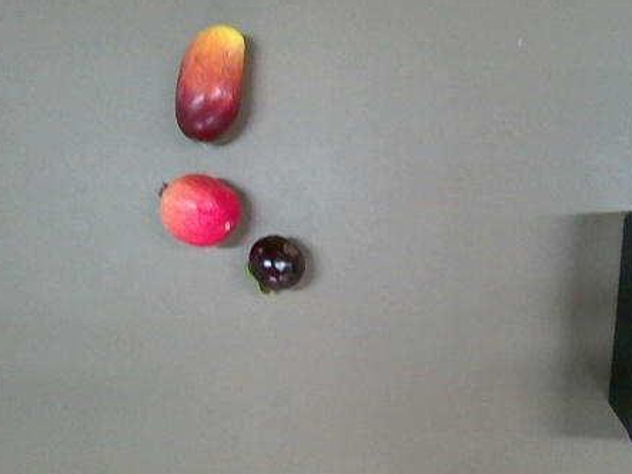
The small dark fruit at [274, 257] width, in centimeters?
5.8 centimeters.
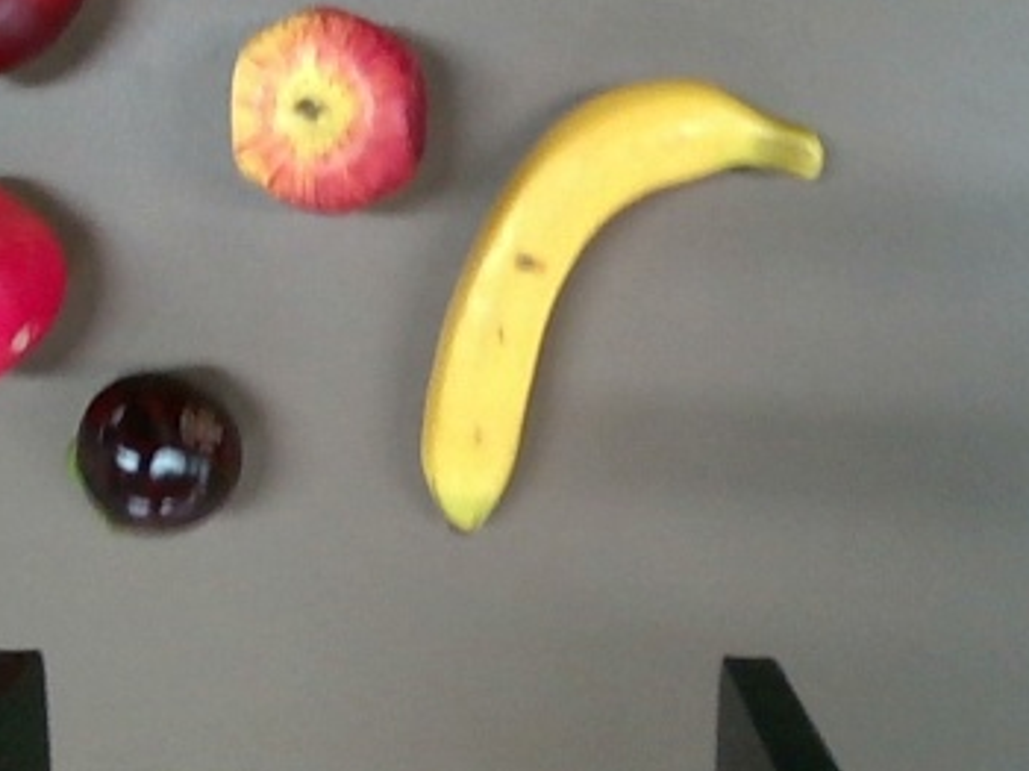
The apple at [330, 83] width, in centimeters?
6.2 centimeters.
